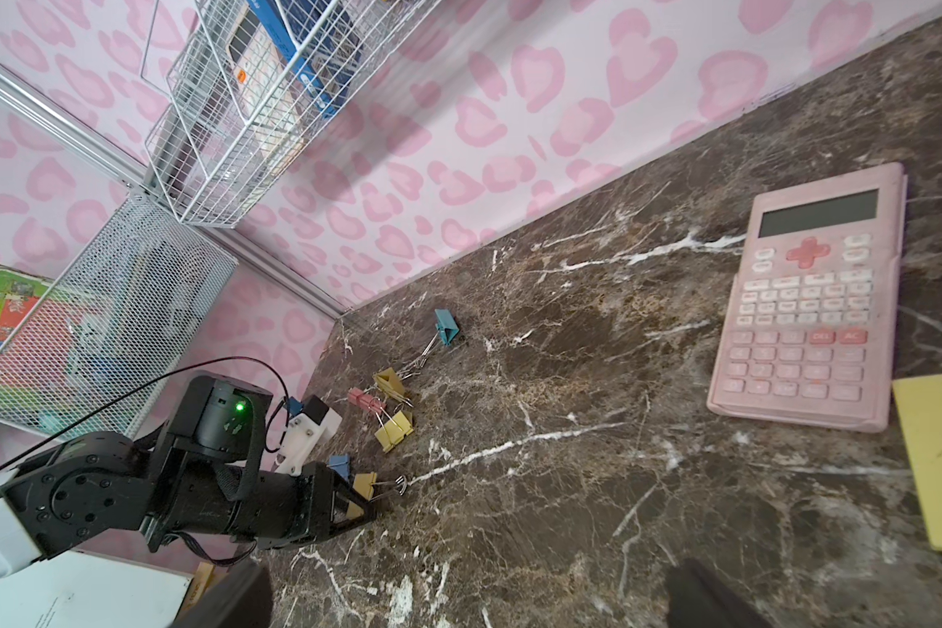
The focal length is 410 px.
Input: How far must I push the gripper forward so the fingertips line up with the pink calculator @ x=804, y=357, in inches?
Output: 5.9 in
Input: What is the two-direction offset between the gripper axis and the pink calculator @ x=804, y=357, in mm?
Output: Right 196 mm, down 22 mm
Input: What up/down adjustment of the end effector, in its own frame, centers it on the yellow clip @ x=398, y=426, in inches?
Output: Down 8.6 in
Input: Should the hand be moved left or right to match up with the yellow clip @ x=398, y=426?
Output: Left
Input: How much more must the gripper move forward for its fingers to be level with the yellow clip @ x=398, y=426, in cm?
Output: 35.4 cm
